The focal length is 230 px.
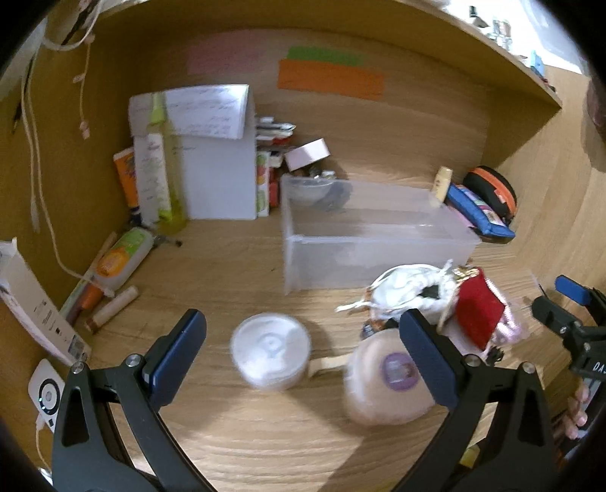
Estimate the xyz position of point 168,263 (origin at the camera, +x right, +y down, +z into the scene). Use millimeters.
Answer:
(-180, 25, 275)

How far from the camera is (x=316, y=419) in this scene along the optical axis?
0.147 metres

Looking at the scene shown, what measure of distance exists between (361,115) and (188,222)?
38.3 cm

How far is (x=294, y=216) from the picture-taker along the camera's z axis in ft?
1.232

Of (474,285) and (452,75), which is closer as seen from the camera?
(474,285)

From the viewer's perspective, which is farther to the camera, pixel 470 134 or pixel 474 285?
pixel 470 134

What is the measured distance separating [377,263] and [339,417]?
16.4 cm

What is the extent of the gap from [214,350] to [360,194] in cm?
30.6

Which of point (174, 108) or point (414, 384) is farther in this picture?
point (174, 108)

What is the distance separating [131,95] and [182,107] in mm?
157

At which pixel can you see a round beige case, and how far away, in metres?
(386, 382), 0.118 metres

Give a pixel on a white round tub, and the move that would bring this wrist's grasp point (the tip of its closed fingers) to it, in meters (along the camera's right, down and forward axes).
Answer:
(271, 352), offset (-0.025, 0.049, 0.037)

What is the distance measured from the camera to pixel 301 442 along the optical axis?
12.9 cm

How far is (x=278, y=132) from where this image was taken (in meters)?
0.327

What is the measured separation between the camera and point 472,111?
37.7 centimetres

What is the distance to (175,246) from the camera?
304 millimetres

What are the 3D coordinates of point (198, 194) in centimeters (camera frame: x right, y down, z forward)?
(-17.0, -8.1, 34.5)

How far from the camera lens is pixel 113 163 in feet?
0.834

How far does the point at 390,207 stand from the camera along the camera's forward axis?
0.388m
